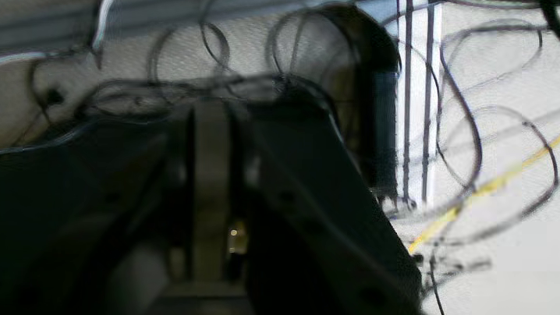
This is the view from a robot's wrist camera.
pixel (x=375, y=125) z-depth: 72.3 cm
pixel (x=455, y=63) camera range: 73.0 cm
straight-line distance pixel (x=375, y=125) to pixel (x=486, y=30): 21.5 cm
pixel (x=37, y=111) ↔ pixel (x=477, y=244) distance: 86.9 cm
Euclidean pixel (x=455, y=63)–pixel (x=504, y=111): 11.8 cm
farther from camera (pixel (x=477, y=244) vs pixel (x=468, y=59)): pixel (x=477, y=244)
